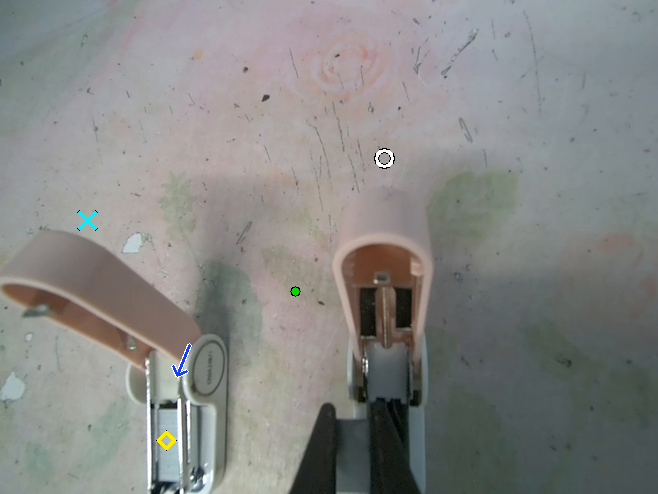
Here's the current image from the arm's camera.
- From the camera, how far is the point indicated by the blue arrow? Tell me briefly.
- Depth: 11.5 cm.
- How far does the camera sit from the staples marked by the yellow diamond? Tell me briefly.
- Depth: 11.3 cm.
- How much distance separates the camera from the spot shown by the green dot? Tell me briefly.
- Roughly 13.0 cm.
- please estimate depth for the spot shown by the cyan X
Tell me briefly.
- Roughly 16.5 cm.
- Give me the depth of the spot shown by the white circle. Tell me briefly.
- It's roughly 13.2 cm from the lens.
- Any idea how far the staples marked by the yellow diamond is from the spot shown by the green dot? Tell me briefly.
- Somewhere around 7.5 cm.
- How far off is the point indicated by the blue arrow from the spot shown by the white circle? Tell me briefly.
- The distance is about 12.5 cm.
